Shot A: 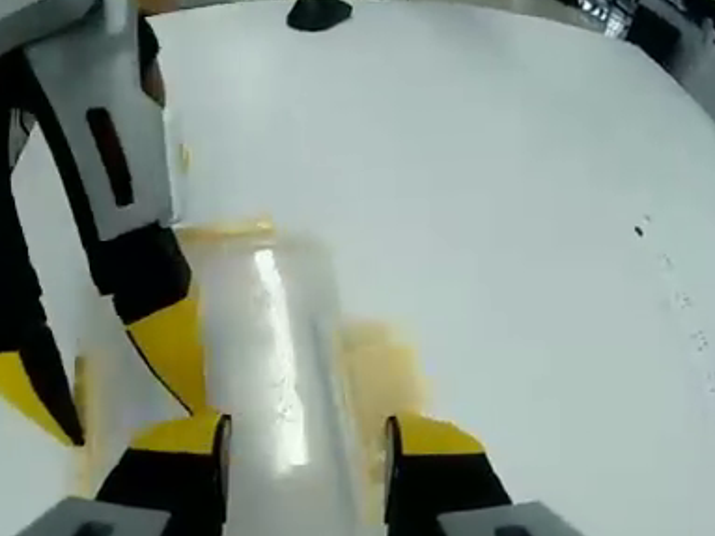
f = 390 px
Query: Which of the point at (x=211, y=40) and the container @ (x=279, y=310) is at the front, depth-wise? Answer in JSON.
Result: {"result": "container @ (x=279, y=310)"}
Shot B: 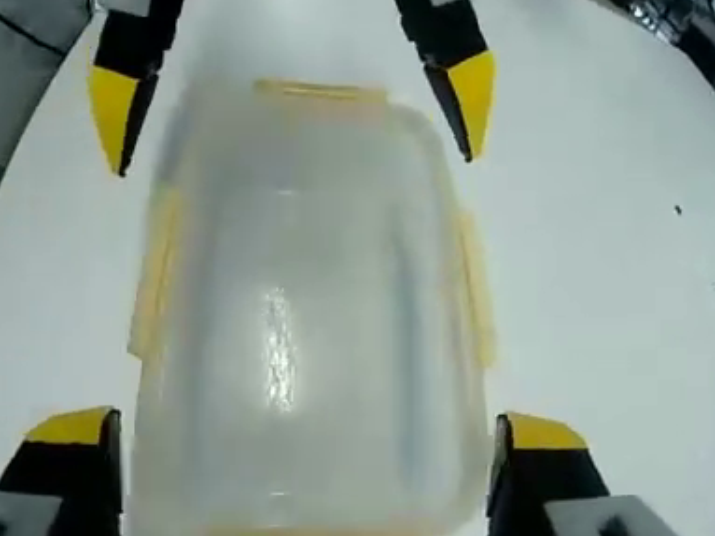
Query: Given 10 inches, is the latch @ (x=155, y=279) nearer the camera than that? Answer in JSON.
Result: {"result": true}
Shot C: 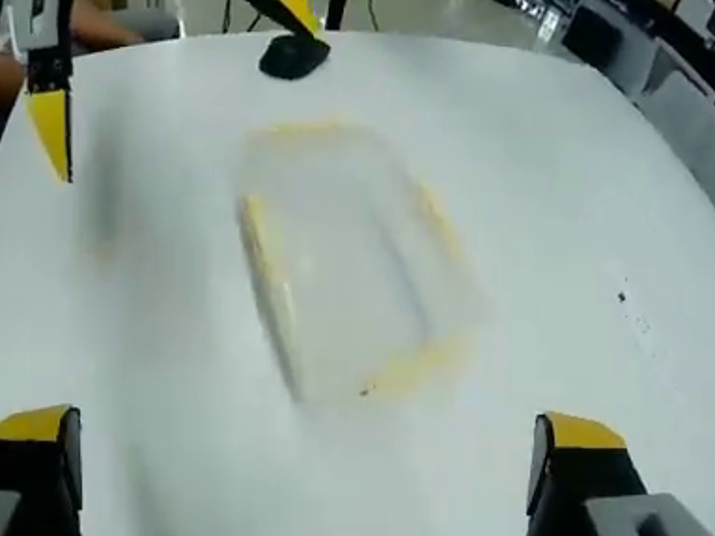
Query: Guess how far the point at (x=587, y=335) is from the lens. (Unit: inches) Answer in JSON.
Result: {"result_in": 12.5}
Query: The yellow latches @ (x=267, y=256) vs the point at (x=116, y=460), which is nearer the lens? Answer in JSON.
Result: {"result": "point at (x=116, y=460)"}
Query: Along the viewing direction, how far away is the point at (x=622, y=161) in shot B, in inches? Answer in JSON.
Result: {"result_in": 12.2}
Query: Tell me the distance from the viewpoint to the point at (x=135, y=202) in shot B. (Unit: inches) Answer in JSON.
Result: {"result_in": 7.9}
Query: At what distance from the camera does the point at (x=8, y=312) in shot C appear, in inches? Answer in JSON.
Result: {"result_in": 7.9}
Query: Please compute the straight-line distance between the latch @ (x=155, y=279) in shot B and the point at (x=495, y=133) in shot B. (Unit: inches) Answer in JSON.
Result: {"result_in": 10.2}
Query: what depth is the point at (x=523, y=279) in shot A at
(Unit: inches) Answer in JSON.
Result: {"result_in": 10.7}
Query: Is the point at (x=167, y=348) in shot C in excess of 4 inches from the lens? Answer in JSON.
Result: {"result": true}
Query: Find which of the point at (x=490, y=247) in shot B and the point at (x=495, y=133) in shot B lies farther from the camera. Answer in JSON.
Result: {"result": "point at (x=495, y=133) in shot B"}
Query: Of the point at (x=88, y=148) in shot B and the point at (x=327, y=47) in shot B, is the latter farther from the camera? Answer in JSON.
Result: {"result": true}
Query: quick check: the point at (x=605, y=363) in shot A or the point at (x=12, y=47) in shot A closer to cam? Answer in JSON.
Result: {"result": "point at (x=12, y=47) in shot A"}
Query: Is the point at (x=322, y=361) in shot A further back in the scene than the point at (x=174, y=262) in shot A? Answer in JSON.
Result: {"result": true}
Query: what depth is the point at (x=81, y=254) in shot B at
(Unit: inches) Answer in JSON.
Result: {"result_in": 7.1}
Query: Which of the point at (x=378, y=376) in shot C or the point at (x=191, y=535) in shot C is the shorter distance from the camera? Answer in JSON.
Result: {"result": "point at (x=191, y=535) in shot C"}
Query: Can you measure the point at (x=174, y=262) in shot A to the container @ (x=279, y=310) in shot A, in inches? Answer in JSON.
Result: {"result_in": 5.6}
